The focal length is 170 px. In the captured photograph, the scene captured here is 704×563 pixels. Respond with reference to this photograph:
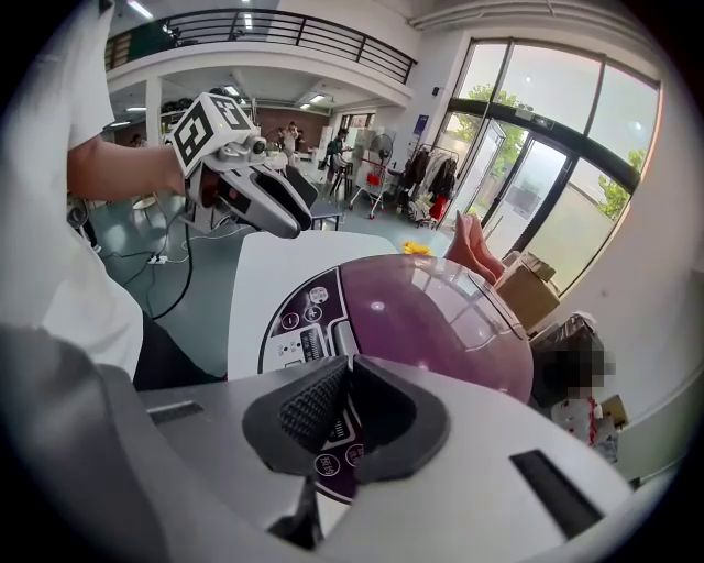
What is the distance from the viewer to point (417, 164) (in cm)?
289.3

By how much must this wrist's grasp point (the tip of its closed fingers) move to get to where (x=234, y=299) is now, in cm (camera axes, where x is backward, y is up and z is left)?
(-24.9, -0.4, 28.0)

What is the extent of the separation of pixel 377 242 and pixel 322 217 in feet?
3.203

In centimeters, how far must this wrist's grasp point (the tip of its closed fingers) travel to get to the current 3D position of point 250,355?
27.9

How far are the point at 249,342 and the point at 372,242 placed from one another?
22.64 inches

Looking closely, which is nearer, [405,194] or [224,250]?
[224,250]

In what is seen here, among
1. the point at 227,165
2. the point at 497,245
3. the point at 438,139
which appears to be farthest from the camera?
the point at 438,139

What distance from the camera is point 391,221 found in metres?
2.996

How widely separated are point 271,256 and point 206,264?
154.2 cm

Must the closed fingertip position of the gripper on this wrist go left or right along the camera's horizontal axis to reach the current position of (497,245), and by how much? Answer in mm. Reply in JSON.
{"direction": "right", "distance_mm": 2427}

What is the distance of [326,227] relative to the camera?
2186mm

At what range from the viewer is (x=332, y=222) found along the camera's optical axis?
2.380 metres

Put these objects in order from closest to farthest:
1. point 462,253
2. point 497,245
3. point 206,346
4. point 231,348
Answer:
point 231,348
point 206,346
point 462,253
point 497,245

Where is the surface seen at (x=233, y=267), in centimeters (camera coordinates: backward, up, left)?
(-146.3, 8.7, 119.0)

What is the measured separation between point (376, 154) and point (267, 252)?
4055 millimetres

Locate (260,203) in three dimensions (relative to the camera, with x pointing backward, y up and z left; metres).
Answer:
(-0.152, 0.075, 0.096)

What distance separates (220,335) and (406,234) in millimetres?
2867

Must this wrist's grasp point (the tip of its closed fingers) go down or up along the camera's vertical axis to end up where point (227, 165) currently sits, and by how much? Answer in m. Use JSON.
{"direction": "up", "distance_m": 0.175}

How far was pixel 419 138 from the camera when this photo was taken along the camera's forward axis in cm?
281.6

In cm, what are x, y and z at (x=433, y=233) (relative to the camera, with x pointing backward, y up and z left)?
(-312.9, 86.7, -164.6)

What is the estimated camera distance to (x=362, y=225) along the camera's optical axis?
260.9 centimetres

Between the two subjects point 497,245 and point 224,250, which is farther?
point 497,245

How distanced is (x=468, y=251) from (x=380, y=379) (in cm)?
161.3

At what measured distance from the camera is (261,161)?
0.614ft

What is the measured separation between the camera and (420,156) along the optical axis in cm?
277.8

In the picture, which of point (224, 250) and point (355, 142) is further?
point (355, 142)

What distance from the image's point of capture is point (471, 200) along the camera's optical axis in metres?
2.753
